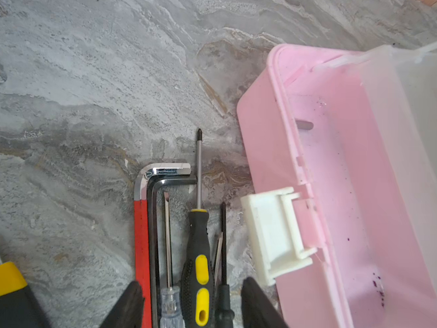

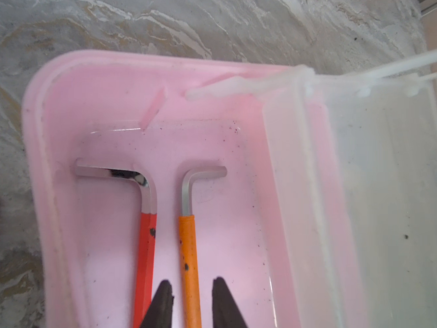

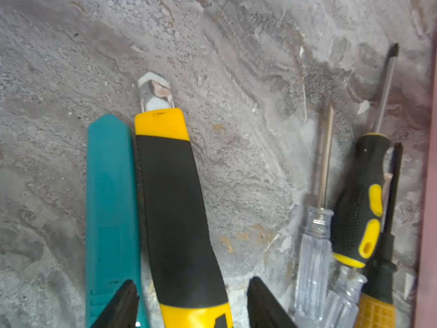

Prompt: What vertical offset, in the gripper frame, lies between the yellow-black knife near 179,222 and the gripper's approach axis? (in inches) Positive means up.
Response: 0.2

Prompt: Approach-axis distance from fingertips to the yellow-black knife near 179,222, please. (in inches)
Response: 1.5

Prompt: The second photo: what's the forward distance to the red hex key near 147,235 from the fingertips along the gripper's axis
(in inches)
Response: 1.8

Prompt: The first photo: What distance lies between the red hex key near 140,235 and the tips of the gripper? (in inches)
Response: 3.5

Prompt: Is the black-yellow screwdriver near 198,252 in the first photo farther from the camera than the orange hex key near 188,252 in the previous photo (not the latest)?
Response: Yep

